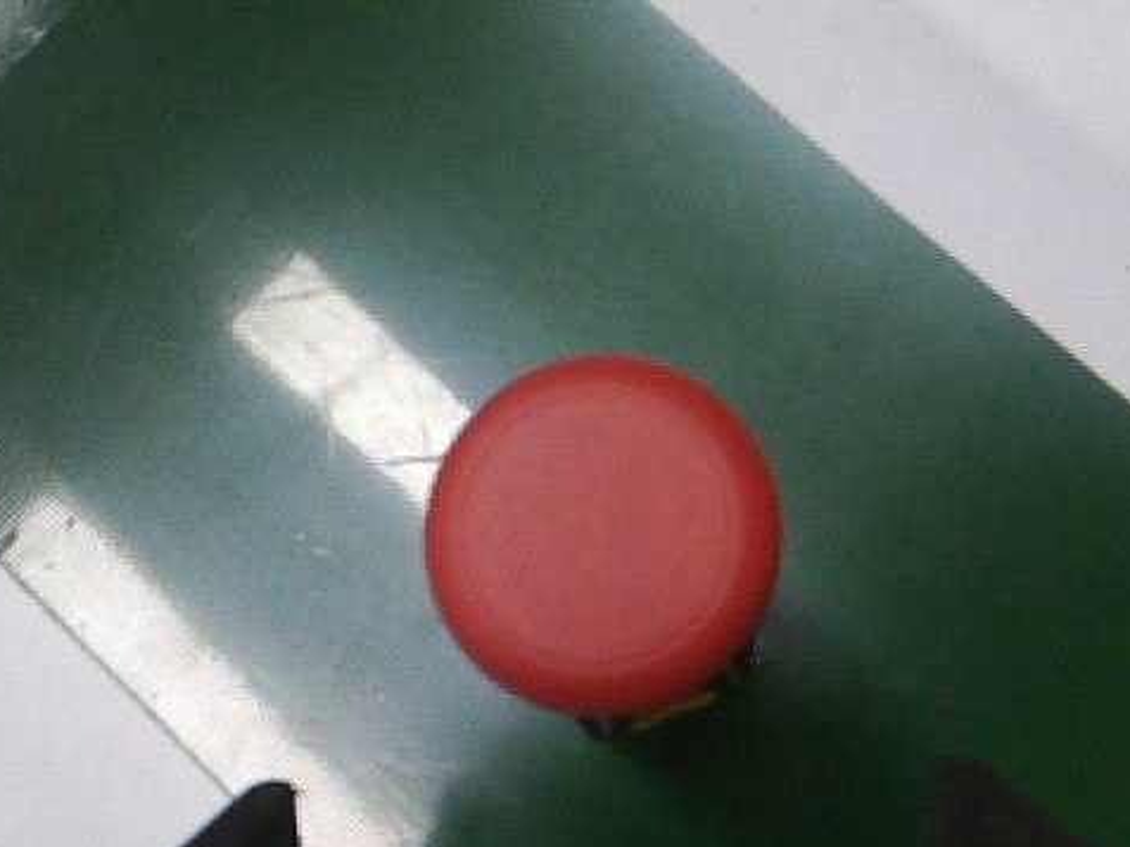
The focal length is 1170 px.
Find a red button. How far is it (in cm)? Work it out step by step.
Pixel: (604, 511)
Edges: (523, 696), (684, 376)
Size in pixels = sqrt((684 - 523)**2 + (696 - 376)**2) = 358 px
True size ~ 3.3 cm
Distance = focal length * true size / size in pixels = 1170 * 3.3 / 358 = 10.8 cm
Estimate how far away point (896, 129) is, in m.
0.28
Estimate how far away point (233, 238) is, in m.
0.21
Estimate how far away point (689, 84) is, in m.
0.21
